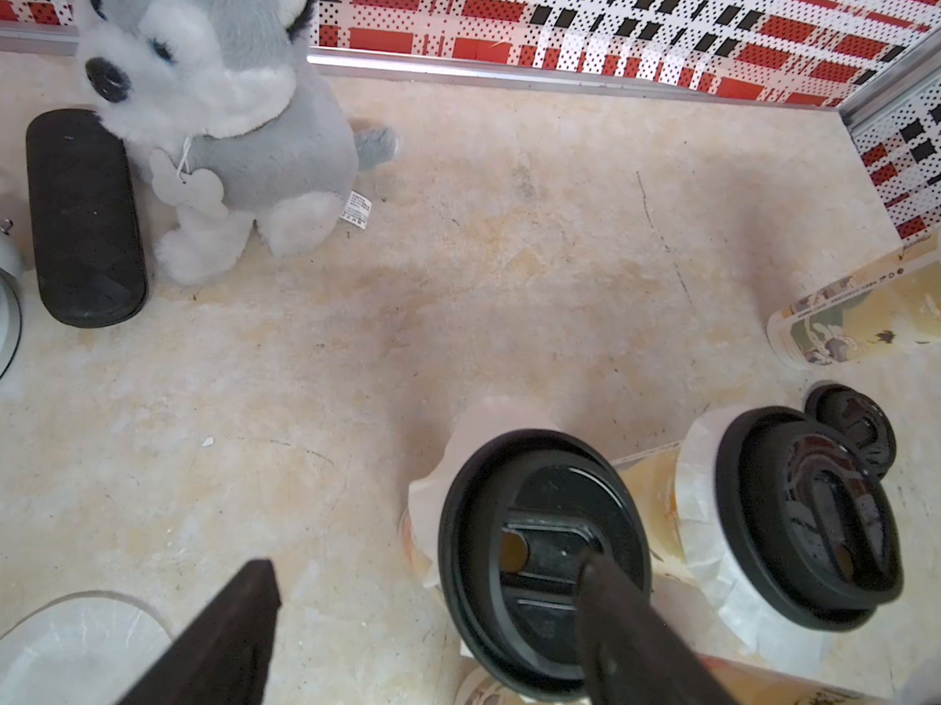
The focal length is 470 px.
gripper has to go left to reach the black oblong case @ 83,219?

yep

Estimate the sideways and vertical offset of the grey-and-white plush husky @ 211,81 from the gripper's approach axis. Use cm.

left 10.3 centimeters, up 7.9 centimeters

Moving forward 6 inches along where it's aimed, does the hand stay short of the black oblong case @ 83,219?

yep

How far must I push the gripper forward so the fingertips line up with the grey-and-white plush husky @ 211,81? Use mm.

190 millimeters

